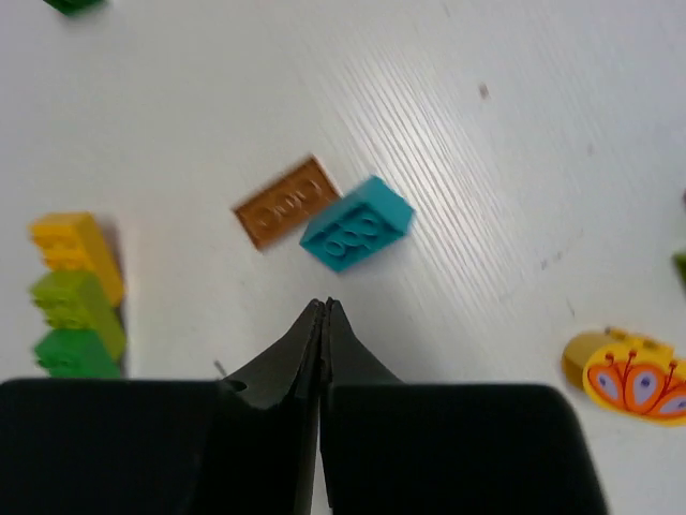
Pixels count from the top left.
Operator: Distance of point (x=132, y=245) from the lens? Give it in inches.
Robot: 11.6 inches
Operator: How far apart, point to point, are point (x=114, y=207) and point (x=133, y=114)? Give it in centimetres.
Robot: 6.7 centimetres
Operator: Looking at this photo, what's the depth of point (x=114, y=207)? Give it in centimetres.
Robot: 29.6 centimetres
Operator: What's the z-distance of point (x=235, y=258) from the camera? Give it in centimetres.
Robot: 28.5 centimetres
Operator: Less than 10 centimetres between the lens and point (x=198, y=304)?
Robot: nope
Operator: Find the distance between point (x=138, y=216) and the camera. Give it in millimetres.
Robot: 293 millimetres
